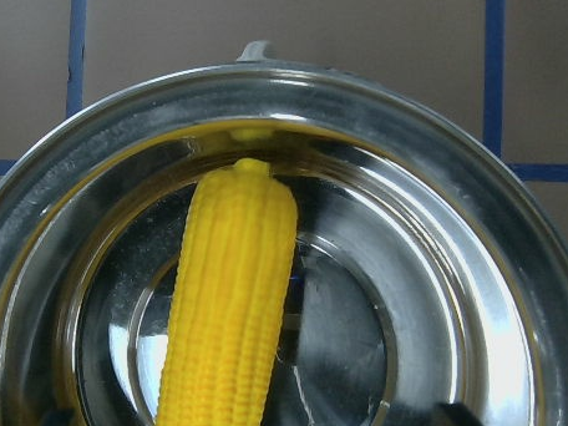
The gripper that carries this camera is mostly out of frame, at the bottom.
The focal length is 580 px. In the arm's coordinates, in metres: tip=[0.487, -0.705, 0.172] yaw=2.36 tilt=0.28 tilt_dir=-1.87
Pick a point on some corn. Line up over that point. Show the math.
Corn: at (238, 243)
Spot straight below the gripper: (266, 375)
Offset right in the image ≈ -0.009 m
Offset up in the image ≈ 0.054 m
Image right, in the arm's axes = (cos(yaw), sin(yaw)) = (cos(2.36), sin(2.36)) = (-0.710, 0.704)
Image up, in the arm's axes = (-sin(yaw), cos(yaw)) = (-0.704, -0.710)
Move = offset right · image right + offset up · image up = -0.009 · (-0.710, 0.704) + 0.054 · (-0.704, -0.710) = (-0.032, -0.045) m
New position = tip + move = (0.487, -0.705) + (-0.032, -0.045) = (0.455, -0.750) m
Length of the move = √((-0.032)² + (-0.045)²) = 0.055 m
Lined up before moving (within 0.02 m)? 0.055 ≥ 0.02, so no
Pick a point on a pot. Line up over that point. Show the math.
Pot: at (444, 293)
Spot straight below the gripper: (266, 375)
Offset right in the image ≈ 0.078 m
Offset up in the image ≈ 0.032 m
Image right, in the arm's axes = (cos(yaw), sin(yaw)) = (cos(2.36), sin(2.36)) = (-0.710, 0.704)
Image up, in the arm's axes = (-sin(yaw), cos(yaw)) = (-0.704, -0.710)
Move = offset right · image right + offset up · image up = 0.078 · (-0.710, 0.704) + 0.032 · (-0.704, -0.710) = (-0.078, 0.032) m
New position = tip + move = (0.487, -0.705) + (-0.078, 0.032) = (0.409, -0.673) m
Length of the move = √((-0.078)² + 0.032²) = 0.084 m
Lined up before moving (within 0.02 m)? 0.084 ≥ 0.02, so no
